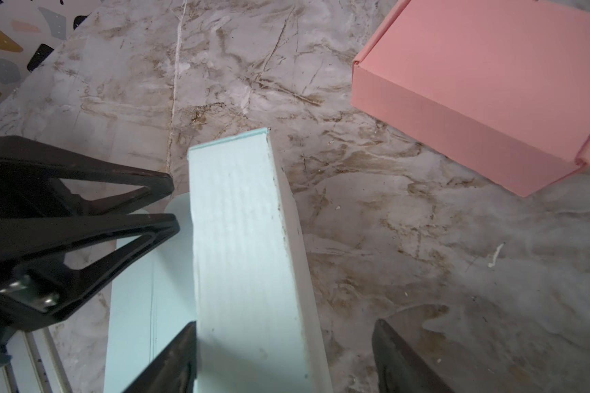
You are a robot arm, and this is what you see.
According to the camera on the gripper, do we move up or down to point at the pink box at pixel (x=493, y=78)? -> up
Q: lateral offset of the pink box from the end effector's fingertips. Measure in centimetres. -> right: 13.9 centimeters
Tool tip moves 5 centimeters along its heading. Still short of the pink box afterwards? -> yes
